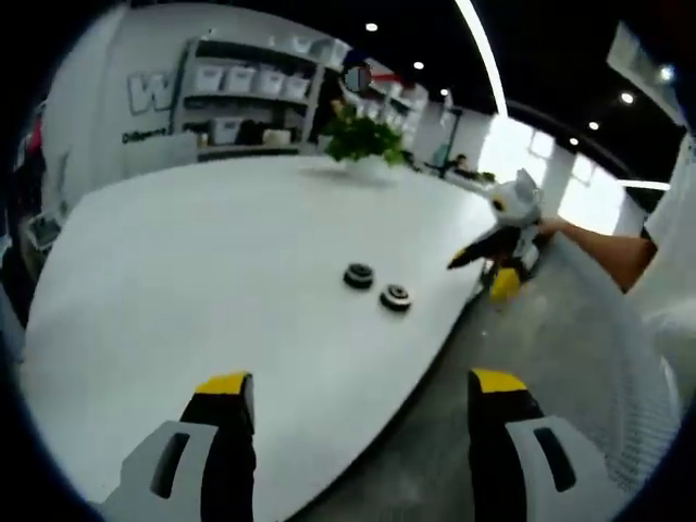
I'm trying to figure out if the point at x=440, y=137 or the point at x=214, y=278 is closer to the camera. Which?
point at x=214, y=278
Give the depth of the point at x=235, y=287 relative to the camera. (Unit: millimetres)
269
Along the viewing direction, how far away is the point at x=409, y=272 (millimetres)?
395
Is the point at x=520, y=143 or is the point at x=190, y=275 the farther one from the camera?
point at x=520, y=143
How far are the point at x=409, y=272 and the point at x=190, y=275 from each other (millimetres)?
348
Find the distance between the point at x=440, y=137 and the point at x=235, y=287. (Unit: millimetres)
5612
